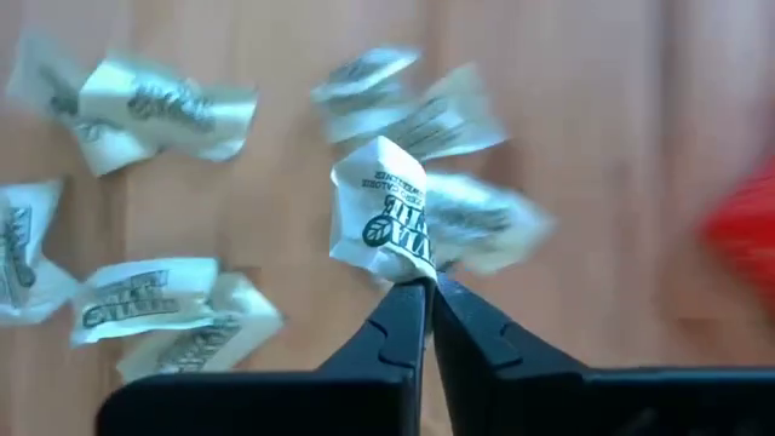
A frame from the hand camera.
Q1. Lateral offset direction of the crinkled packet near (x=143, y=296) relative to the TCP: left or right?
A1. left

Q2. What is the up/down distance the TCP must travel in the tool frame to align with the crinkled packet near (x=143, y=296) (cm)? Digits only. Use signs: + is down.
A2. +2.0

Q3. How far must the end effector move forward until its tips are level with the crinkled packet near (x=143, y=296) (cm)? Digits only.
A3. 2.7

